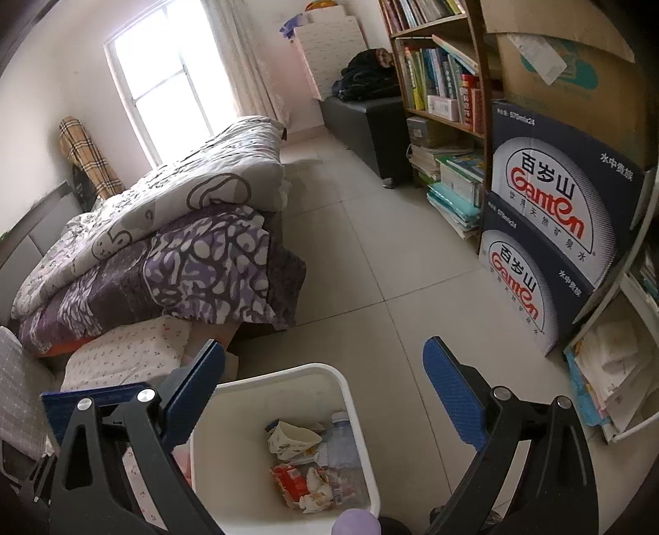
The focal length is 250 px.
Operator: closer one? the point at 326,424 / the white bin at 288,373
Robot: The white bin at 288,373
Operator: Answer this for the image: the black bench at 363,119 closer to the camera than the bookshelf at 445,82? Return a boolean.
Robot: False
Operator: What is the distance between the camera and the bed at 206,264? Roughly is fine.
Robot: 44 centimeters
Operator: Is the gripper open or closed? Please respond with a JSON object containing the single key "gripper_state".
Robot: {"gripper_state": "open"}
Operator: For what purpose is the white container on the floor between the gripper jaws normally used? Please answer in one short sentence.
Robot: It is normally used for collecting rubbish.
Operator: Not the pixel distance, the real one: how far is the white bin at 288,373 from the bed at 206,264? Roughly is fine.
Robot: 26 centimeters
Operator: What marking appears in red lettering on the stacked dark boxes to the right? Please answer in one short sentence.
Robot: The boxes bear the word "Camson" in red lettering.
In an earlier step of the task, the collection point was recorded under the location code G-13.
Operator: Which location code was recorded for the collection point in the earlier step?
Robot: Location code G-13.
